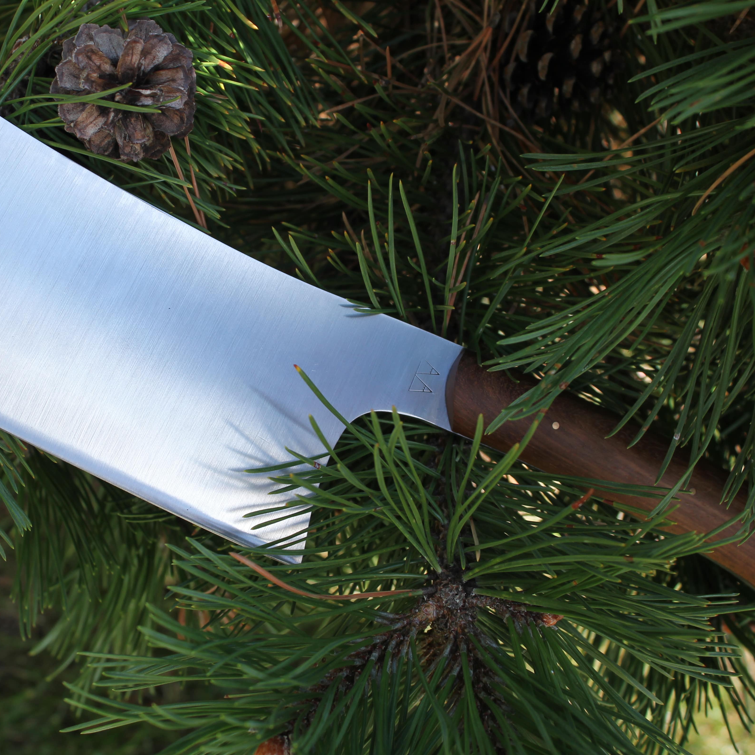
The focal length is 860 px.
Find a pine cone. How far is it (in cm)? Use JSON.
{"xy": [146, 88], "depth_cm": 24.6}
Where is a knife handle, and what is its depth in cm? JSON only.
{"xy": [640, 466], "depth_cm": 26.0}
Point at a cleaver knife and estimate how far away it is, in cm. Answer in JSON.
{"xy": [125, 320], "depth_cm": 25.8}
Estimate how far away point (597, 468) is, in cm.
26.1
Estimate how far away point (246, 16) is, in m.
0.281
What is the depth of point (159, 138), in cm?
25.6
